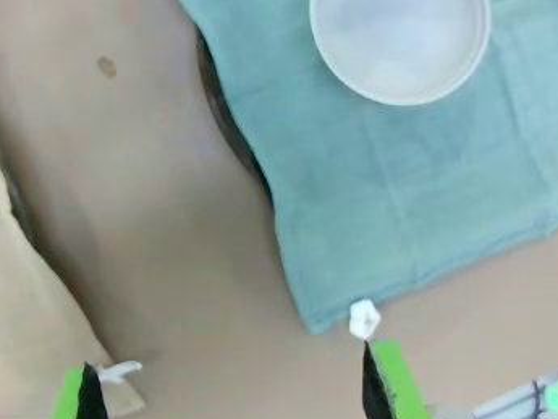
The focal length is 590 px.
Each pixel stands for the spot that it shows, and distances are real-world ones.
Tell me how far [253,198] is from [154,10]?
151mm

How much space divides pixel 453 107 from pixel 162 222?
8.59 inches

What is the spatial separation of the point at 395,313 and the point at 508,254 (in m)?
0.094

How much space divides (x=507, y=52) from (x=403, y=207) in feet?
0.414

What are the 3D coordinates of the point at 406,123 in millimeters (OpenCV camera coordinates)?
(86, -55, 382)

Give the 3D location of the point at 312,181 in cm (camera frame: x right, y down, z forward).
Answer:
(2.3, -1.8, 39.7)

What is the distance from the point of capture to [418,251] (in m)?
0.396

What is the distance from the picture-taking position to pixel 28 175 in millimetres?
391

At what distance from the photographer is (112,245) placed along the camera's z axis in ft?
1.353

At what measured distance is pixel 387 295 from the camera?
1.327 feet

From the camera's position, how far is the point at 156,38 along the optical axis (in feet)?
1.273

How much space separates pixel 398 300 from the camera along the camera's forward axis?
41.6cm

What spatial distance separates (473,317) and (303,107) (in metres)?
0.198

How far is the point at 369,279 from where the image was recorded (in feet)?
1.333

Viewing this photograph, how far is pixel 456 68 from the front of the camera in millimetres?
357

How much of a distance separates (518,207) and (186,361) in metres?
0.268

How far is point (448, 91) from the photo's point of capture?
36.1 centimetres

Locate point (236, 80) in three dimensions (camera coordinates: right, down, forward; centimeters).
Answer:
(-2.7, -8.6, 38.2)
